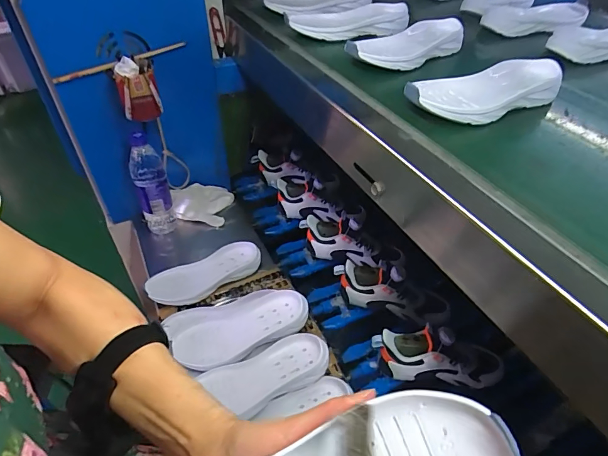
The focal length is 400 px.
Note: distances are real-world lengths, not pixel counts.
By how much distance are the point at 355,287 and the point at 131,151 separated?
48.6cm

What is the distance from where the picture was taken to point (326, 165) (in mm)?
992

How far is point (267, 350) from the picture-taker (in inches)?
24.01

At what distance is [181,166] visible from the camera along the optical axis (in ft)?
2.893

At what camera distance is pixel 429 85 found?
50.3 centimetres

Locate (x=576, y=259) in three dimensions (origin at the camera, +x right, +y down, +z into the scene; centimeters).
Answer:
(21.1, 2.5, 31.0)

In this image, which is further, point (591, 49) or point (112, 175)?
point (112, 175)

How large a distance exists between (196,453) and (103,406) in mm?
96

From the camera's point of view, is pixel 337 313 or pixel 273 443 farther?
pixel 337 313

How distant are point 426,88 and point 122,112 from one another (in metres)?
0.525

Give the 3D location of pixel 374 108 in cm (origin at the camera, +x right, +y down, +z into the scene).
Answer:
(8.7, -14.8, 49.4)

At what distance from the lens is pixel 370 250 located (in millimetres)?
809

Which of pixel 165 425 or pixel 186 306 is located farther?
pixel 186 306

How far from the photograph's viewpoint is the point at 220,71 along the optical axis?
797mm

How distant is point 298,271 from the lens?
0.830 metres

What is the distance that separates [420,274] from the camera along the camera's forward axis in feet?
2.774

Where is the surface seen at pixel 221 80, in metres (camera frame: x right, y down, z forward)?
(-0.167, -0.298, 0.806)

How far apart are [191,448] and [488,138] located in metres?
0.432

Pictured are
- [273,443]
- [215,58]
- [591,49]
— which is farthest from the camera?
[215,58]

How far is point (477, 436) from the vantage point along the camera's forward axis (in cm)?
21.9

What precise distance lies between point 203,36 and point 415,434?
2.529 feet

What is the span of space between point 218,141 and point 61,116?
309mm

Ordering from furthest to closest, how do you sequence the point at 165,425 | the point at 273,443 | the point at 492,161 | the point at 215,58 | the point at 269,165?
1. the point at 269,165
2. the point at 215,58
3. the point at 492,161
4. the point at 165,425
5. the point at 273,443
